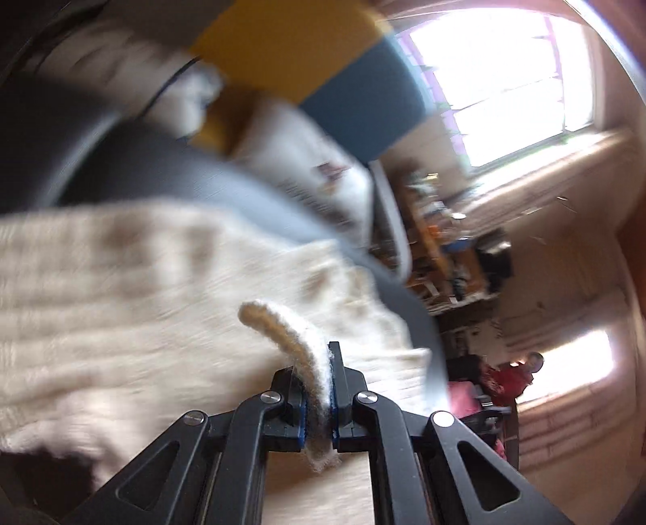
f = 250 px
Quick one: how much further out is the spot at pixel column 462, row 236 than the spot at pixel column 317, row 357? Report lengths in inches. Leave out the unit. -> 50.4
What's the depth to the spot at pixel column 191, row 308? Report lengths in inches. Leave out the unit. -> 6.0
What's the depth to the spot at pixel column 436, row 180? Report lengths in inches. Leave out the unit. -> 48.6
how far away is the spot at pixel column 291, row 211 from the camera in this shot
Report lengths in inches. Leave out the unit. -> 12.2
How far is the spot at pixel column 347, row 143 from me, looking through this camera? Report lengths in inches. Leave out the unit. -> 29.3
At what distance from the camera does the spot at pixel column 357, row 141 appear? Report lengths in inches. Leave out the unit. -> 29.2
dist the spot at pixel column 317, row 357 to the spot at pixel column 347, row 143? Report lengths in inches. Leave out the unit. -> 32.3
